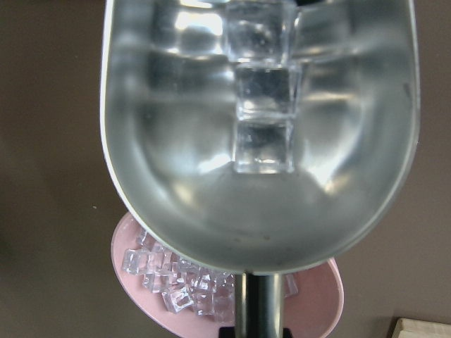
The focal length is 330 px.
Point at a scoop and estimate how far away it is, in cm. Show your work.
Pixel: (268, 200)
Endpoints: (107, 164), (411, 164)
Apparent span = 411 - 107 = 304 px
Actual span ≈ 9.6 cm
Depth = focal length × actual span / apparent span = 330 × 9.6 / 304 = 10.4 cm
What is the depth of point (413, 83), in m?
0.115
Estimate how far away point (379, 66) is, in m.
0.115
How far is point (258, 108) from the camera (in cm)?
11.1
